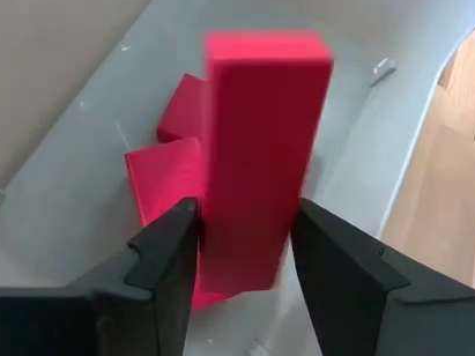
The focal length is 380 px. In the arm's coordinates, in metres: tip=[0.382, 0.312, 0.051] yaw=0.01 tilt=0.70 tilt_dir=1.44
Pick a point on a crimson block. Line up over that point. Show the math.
Crimson block: pixel (261, 160)
Where the gripper would land: (251, 216)
Gap right in the picture ≈ -0.004 m
Gap up in the picture ≈ 0.008 m
Picture right, in the arm's axes = (cos(yaw), sin(yaw)) = (cos(0.01), sin(0.01)) = (1.000, 0.010)
Picture up, in the arm's axes = (-sin(yaw), cos(yaw)) = (-0.010, 1.000)
Move = gap right * picture right + gap up * picture up = -0.004 * (1.000, 0.010) + 0.008 * (-0.010, 1.000) = (-0.004, 0.008) m
New position = tip + move = (0.382, 0.312) + (-0.004, 0.008) = (0.378, 0.320) m
Length of the move = sqrt((-0.004)^2 + 0.008^2) = 0.009 m
Lined up before moving (within 0.02 m)? 0.009 < 0.02, so yes
